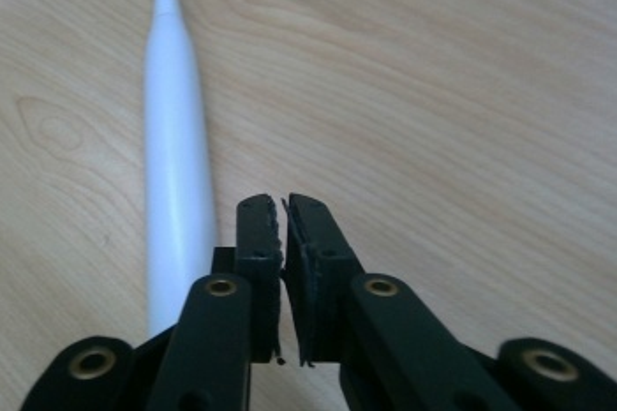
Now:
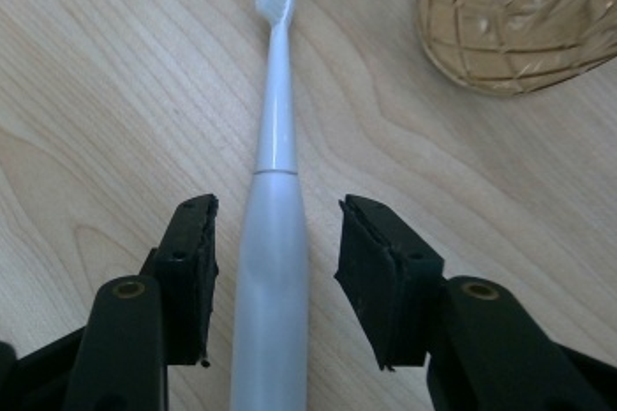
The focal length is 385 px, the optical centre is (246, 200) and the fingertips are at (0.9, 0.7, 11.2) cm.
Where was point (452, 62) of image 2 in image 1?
out of view
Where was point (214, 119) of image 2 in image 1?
[127, 23]
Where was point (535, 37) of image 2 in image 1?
out of view
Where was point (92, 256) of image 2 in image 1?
[31, 114]
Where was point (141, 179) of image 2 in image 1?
[72, 62]
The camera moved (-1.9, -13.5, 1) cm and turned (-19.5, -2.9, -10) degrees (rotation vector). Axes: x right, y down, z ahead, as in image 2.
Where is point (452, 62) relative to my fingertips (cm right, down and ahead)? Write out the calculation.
Same point in image 1: out of view, so can't triangulate
Estimated depth ≈ 14.3 cm
Right of the camera = (x − centre x) × depth / focal length = (452 − 246) × 14.3 / 385 = 7.7 cm
Down from the camera = (y − centre y) × depth / focal length = (62 − 200) × 14.3 / 385 = -5.1 cm
Offset = (right, down, depth) − fingertips = (7.7, -5.1, 14.3) − (0.9, 0.7, 11.2) = (6.8, -5.8, 3.1) cm
Between the fingers? no
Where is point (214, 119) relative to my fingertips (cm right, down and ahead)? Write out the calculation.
Same point in image 1: (127, 23)
Lens distortion: small
Corrected for the turn = (127, 23) rotated by (19.5, 2.9, 10) degrees = (173, -193)
Disparity in y = -193 − 119 = -312 px
Pixels from centre = -193 − 200 = -393 px
Depth = (focal length × move down − pixels from centre × move ahead) / disparity = (385 × (-13.5) − (-393) × 1) / (-312) = (-5197.5 − (-393)) / (-312) = -4804.5 / (-312) = 15.4 cm
Right of the camera = (x − centre x) × depth / focal length = (214 − 246) × 15.4 / 385 = -1.3 cm
Down from the camera = (y − centre y) × depth / focal length = (119 − 200) × 15.4 / 385 = -3.2 cm
Offset = (right, down, depth) − fingertips = (-1.3, -3.2, 15.4) − (0.9, 0.7, 11.2) = (-2.2, -3.9, 4.2) cm
Between the fingers? no
